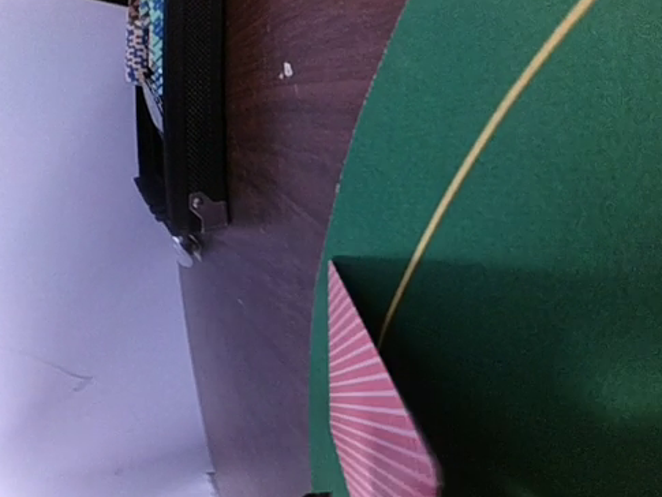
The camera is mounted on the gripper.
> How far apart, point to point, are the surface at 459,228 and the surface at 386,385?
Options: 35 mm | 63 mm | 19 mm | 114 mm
35 mm
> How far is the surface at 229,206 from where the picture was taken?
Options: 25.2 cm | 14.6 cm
25.2 cm
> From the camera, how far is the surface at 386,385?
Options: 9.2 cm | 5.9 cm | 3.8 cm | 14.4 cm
9.2 cm
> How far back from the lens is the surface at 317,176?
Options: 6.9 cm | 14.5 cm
14.5 cm
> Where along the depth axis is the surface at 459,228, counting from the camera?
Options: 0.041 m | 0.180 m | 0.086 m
0.086 m
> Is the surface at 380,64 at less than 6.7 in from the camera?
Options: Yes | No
Yes
